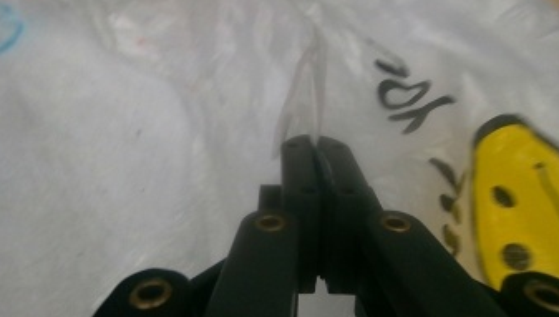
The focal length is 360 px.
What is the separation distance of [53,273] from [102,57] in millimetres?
112

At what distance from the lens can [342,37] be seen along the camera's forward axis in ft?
0.76

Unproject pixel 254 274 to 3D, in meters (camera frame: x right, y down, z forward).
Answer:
(-0.004, 0.019, 0.060)

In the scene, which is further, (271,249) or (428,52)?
(428,52)

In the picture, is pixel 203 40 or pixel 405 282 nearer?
pixel 405 282

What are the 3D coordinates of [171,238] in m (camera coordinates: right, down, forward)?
(-0.046, 0.034, 0.154)

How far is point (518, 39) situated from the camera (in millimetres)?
255

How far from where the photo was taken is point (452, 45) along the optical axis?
0.24 meters

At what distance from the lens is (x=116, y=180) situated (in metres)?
0.16

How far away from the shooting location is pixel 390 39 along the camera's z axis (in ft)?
0.77

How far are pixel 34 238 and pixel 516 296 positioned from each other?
0.536 feet

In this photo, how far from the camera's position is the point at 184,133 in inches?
7.06

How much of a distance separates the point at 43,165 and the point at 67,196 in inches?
0.77

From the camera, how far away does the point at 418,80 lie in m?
0.22

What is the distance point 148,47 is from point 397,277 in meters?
0.19

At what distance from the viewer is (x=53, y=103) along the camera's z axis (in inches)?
6.91

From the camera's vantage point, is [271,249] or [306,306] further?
[306,306]
